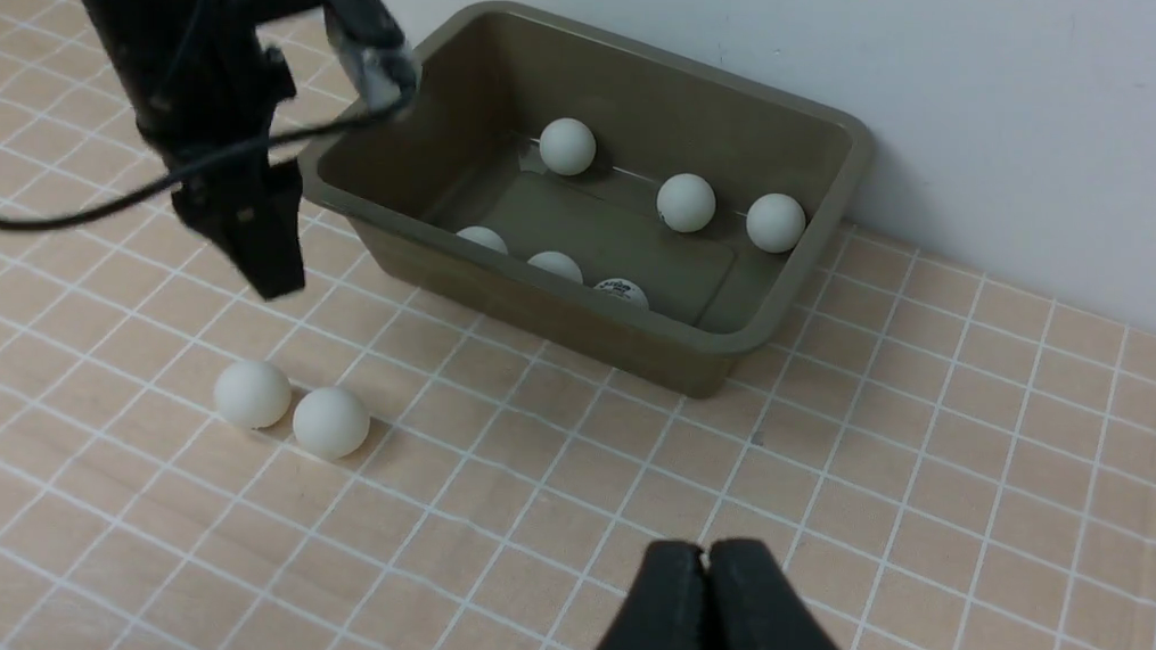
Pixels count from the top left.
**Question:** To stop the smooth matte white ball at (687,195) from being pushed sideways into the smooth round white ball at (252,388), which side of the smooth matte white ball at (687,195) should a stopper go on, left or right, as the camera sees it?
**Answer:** left

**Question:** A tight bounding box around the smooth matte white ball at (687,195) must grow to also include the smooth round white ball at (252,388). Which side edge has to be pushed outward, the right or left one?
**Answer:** left

